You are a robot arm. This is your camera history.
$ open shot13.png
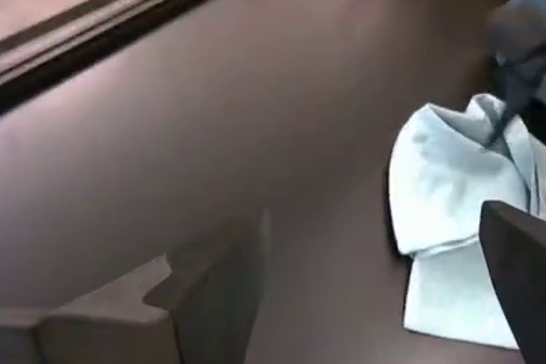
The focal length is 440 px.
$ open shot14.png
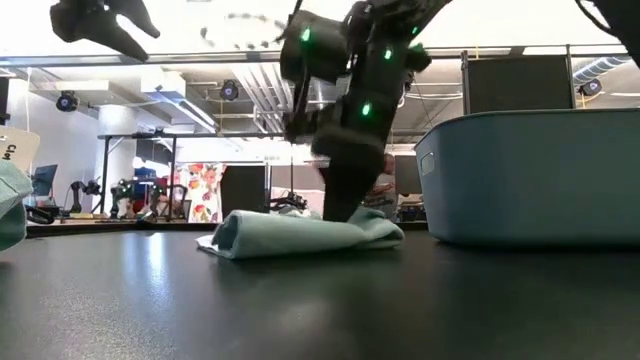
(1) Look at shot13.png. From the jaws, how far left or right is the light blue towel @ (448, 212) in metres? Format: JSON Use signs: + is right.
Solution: {"right_m": 0.079}
